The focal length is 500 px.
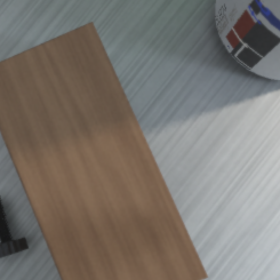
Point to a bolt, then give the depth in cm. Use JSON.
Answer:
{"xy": [3, 232], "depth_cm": 17.4}

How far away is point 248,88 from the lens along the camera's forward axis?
200 mm

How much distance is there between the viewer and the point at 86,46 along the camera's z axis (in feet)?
0.513

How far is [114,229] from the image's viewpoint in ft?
0.488

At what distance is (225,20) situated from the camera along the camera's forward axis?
187mm

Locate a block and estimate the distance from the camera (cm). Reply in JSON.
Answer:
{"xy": [90, 176], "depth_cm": 15.0}

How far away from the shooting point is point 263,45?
0.174 meters

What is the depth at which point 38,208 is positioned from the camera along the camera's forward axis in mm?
147
